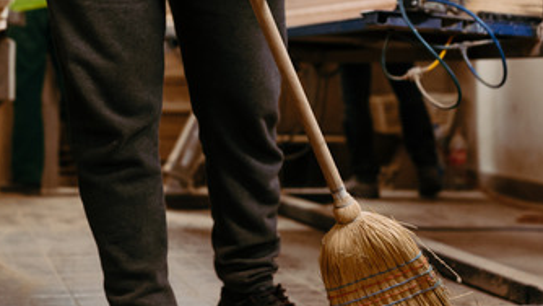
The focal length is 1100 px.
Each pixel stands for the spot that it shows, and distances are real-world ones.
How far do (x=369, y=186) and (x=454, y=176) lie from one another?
103cm

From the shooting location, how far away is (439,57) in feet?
10.8

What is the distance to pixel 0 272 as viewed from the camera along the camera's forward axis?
3.53 meters

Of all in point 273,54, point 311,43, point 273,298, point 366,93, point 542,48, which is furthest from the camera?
point 366,93

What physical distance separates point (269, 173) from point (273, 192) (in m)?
0.05

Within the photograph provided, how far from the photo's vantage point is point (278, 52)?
212 centimetres

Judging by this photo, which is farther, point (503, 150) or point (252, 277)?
point (503, 150)

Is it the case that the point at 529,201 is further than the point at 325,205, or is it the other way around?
the point at 529,201

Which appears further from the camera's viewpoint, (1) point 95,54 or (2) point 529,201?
(2) point 529,201

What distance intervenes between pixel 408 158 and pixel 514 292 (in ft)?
12.1

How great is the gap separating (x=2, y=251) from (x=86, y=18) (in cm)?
203

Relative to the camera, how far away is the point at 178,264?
12.5 feet

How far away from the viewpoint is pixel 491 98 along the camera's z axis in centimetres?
660

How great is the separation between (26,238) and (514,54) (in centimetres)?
199

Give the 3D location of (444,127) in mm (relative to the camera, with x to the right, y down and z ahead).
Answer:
(1064, -155, 6873)

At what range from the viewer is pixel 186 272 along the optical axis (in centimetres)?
365

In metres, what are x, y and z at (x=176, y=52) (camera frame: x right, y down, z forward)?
(-0.53, -0.56, 6.14)

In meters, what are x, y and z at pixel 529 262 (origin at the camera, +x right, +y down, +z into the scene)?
(0.94, 0.40, 4.09)

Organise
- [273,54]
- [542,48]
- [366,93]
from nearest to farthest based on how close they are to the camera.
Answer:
[273,54]
[542,48]
[366,93]

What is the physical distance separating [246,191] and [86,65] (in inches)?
19.9

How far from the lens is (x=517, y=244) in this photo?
4.54 m

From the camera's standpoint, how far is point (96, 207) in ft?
7.29

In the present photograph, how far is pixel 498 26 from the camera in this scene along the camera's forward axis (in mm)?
3302
